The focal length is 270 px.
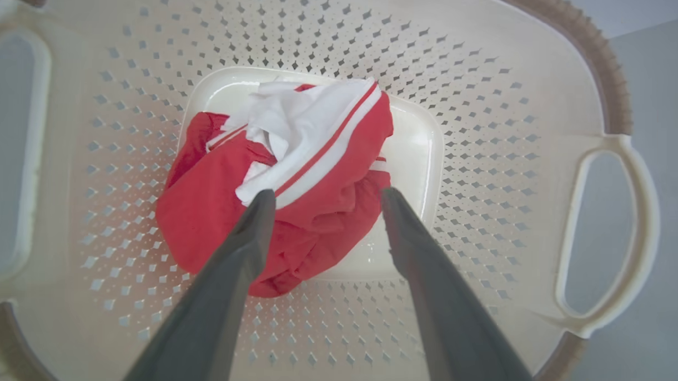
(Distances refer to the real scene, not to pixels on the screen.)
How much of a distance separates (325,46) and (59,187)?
0.183 m

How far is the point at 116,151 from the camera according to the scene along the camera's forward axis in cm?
16.8

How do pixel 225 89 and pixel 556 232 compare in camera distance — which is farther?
pixel 225 89

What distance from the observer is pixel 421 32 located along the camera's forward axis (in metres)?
0.167

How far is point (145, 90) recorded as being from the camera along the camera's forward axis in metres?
0.172

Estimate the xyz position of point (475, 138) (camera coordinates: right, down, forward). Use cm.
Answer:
(12.4, -4.8, 24.8)

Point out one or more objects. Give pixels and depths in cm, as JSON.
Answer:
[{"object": "clothes", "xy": [281, 177], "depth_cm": 18.1}]

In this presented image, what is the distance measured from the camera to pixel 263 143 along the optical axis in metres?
0.206

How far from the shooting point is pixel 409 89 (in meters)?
0.241

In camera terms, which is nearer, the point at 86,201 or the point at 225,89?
the point at 86,201

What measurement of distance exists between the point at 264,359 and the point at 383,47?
0.233m

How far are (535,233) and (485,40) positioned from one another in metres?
0.139

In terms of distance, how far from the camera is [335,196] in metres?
0.191

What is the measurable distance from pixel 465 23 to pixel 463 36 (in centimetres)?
1.1

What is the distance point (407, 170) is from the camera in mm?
294

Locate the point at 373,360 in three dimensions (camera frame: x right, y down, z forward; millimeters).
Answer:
(25, 124, 202)

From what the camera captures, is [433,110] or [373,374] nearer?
[373,374]

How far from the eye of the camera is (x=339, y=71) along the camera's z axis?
0.233 meters
